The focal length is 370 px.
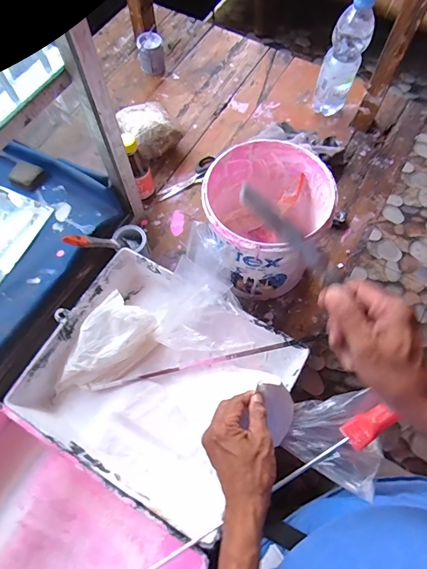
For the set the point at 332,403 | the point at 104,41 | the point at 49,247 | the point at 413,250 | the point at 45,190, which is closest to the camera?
the point at 332,403

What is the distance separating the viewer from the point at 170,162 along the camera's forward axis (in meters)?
0.759

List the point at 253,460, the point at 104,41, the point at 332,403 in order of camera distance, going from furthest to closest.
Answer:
1. the point at 104,41
2. the point at 332,403
3. the point at 253,460

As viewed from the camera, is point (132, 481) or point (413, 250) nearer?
point (132, 481)

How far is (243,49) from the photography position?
0.900 m

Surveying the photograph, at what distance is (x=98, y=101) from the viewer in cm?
45.4

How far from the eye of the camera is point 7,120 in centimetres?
40.1

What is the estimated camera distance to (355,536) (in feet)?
1.004

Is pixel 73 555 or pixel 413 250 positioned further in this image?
pixel 413 250

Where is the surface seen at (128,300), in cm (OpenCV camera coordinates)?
(-14.9, 2.8, 65.3)

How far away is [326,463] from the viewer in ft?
1.500

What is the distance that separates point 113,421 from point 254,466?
0.266 metres

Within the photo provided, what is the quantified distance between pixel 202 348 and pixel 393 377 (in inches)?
11.59

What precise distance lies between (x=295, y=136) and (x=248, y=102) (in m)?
0.173

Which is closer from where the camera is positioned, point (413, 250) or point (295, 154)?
point (295, 154)

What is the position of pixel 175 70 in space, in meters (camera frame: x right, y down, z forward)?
(-0.091, -0.505, 0.879)

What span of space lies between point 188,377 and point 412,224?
1.383 meters

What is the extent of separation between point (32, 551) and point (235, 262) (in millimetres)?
472

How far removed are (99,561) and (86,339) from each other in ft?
0.953

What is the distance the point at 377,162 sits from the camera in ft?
2.485

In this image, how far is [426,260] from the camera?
1.502m

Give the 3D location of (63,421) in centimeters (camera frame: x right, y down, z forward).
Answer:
(-22.7, 20.7, 56.2)

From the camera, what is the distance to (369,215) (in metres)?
0.718
